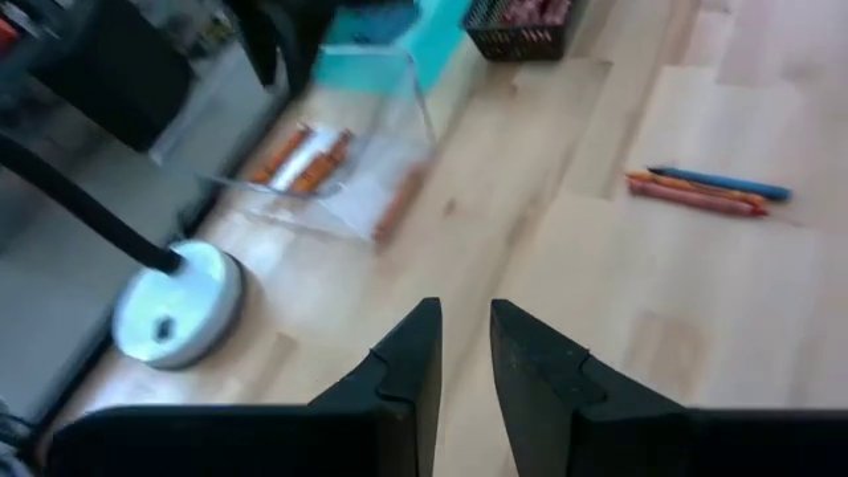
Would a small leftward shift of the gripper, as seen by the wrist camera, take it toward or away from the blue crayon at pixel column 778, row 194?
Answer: away from
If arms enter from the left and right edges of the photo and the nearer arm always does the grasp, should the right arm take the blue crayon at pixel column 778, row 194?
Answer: yes
